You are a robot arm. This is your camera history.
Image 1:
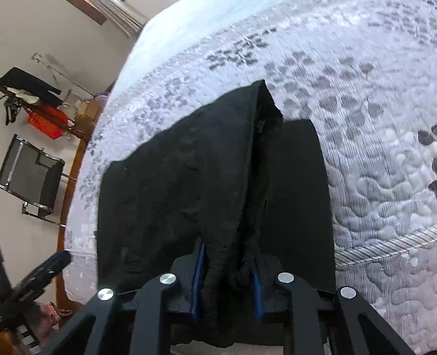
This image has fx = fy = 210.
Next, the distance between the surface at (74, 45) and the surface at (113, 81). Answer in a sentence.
The distance is about 78 cm.
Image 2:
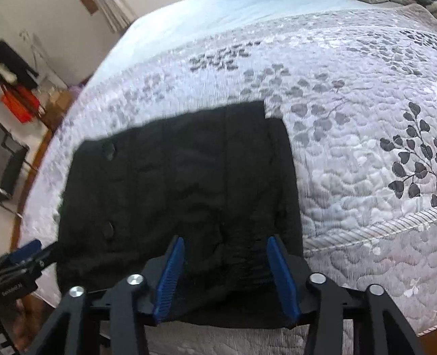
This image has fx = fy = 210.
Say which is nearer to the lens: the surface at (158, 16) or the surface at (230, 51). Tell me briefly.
Should be the surface at (230, 51).
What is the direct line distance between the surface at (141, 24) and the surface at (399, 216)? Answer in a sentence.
That's roughly 150 cm.
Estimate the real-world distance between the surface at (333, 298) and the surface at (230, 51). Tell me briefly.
Close to 52 cm.
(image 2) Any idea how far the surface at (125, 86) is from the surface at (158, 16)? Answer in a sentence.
They're about 84 cm apart.
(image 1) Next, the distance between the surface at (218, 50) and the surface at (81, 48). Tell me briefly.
Around 234 cm.
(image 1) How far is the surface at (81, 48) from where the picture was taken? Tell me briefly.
167 cm.
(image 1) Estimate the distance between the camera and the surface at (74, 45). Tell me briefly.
161 cm.
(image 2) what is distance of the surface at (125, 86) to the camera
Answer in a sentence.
Its depth is about 55 cm.
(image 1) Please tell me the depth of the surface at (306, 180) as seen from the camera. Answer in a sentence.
It's 18 cm away.
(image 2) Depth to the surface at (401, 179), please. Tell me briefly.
Roughly 18 cm.
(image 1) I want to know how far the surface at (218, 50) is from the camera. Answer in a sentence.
I'd say 45 cm.
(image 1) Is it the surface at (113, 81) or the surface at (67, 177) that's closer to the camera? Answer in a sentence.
The surface at (67, 177) is closest.
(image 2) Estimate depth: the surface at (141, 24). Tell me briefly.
100 cm, roughly.
